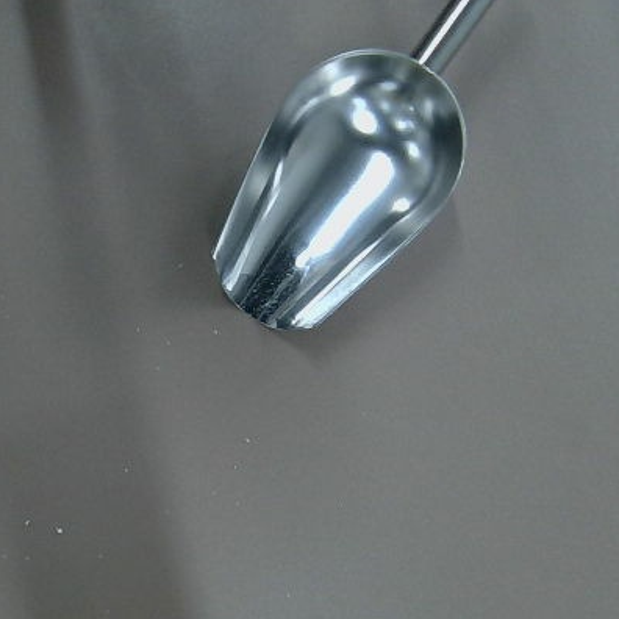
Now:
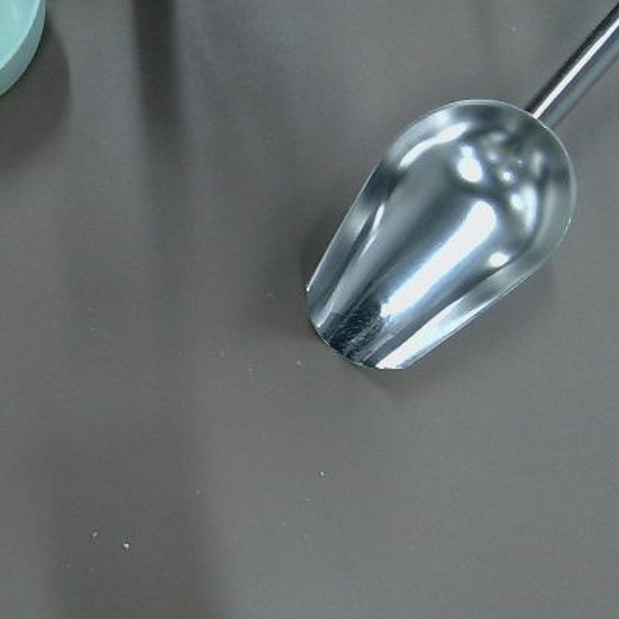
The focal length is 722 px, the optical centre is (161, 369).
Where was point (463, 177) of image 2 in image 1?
[358, 129]
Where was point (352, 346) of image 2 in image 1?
[266, 310]
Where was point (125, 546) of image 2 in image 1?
[59, 531]
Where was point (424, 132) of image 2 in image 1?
[316, 86]
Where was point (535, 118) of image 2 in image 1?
[421, 64]
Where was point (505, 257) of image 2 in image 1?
[407, 203]
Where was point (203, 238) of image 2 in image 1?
[110, 214]
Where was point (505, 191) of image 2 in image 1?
[402, 140]
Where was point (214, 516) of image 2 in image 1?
[145, 492]
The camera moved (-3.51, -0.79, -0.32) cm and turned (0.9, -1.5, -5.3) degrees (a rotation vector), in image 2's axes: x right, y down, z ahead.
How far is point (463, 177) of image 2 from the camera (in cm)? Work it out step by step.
Match in image 1: (358, 129)
Lens distortion: small
Without the rotation = (358, 129) rotated by (-0.9, 1.5, 5.3) degrees = (398, 160)
Parallax in x = 398 − 463 = -65 px
Pixels from centre = 398 − 161 = 237 px
Depth = (focal length × move right − pixels from centre × move ahead) ÷ parallax = (722 × (-3.51) − 237 × (-0.32)) ÷ (-65) = (-2534.22 − (-75.84)) ÷ (-65) = -2458.38 ÷ (-65) = 37.8 cm
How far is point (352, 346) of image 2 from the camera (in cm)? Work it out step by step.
Match in image 1: (266, 310)
Lens distortion: small
Without the rotation = (266, 310) rotated by (-0.9, 1.5, 5.3) degrees = (290, 332)
Parallax in x = 290 − 352 = -62 px
Pixels from centre = 290 − 161 = 129 px
Depth = (focal length × move right − pixels from centre × move ahead) ÷ parallax = (722 × (-3.51) − 129 × (-0.32)) ÷ (-62) = (-2534.22 − (-41.28)) ÷ (-62) = -2492.94 ÷ (-62) = 40.2 cm
